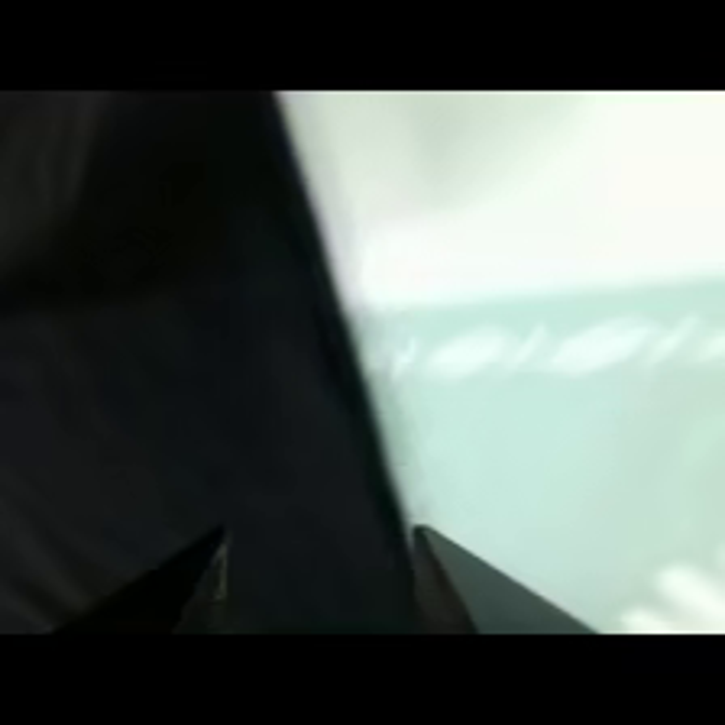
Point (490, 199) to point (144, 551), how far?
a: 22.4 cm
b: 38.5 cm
a
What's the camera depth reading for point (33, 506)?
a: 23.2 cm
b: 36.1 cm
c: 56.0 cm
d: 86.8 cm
b
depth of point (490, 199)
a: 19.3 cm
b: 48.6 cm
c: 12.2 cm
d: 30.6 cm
a
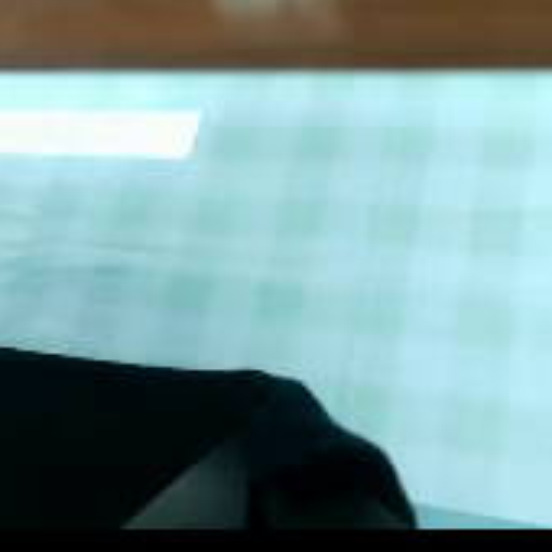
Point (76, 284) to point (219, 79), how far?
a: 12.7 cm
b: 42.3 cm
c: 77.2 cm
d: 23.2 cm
d
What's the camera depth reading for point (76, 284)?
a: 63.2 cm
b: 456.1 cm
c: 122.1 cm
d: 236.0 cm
a
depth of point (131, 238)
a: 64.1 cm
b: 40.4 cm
a
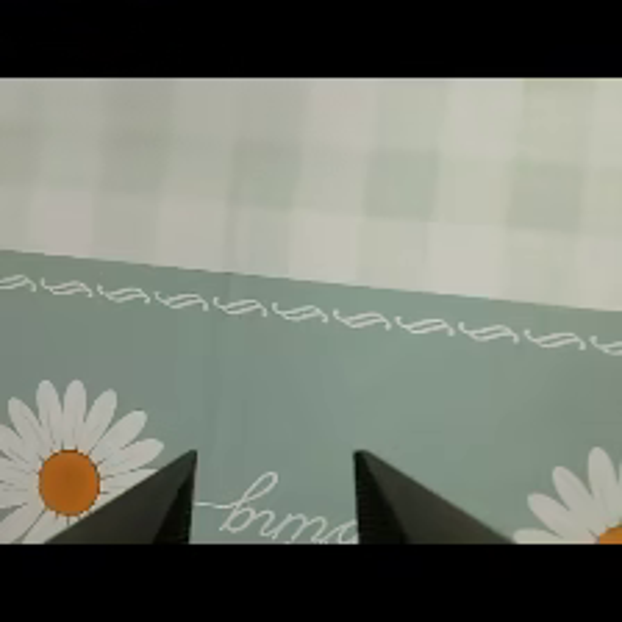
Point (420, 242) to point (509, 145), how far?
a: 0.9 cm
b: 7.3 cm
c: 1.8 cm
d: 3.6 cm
b
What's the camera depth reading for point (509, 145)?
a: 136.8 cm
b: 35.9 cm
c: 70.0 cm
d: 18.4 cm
b
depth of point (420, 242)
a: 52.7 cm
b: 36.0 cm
b
